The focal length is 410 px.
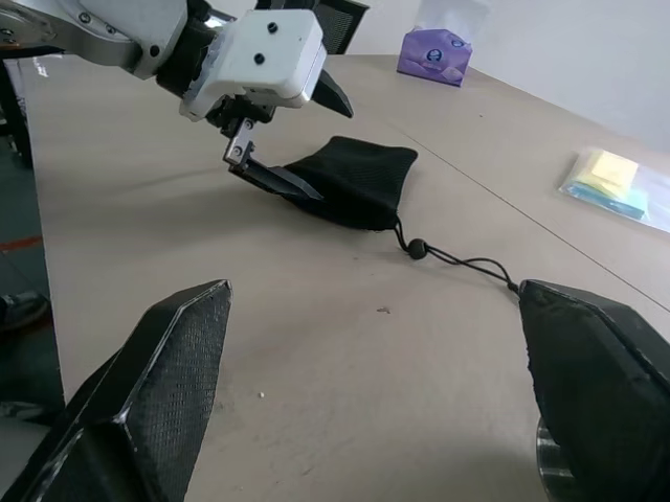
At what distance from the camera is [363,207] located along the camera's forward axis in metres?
0.328

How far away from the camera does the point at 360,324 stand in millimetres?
265

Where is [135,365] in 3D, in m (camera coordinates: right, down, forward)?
(-0.030, 0.018, 0.063)

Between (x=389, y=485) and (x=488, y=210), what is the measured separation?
290 mm

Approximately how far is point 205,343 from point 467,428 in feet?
0.599

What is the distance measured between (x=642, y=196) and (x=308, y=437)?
0.471 m

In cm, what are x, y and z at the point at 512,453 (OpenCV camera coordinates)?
(9.5, 10.4, 21.1)

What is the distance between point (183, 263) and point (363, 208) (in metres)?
0.142

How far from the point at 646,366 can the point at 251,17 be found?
0.256 m

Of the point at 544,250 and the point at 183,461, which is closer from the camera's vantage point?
the point at 183,461

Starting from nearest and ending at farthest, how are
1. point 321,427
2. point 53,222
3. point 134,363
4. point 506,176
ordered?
point 134,363 → point 321,427 → point 53,222 → point 506,176

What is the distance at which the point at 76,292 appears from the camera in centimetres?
25.1

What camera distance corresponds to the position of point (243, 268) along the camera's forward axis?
28.8cm

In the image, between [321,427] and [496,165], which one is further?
[496,165]

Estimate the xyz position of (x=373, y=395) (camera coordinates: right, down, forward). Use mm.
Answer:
(24, 79, 226)

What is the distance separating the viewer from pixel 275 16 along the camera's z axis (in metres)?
0.236

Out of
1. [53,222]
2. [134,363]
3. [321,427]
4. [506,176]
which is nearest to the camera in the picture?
[134,363]

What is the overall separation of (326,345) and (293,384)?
33mm

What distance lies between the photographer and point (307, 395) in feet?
0.723

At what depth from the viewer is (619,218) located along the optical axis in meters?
0.431

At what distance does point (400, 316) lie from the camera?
0.275 m

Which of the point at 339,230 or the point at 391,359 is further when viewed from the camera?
the point at 339,230

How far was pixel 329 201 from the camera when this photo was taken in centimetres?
33.4
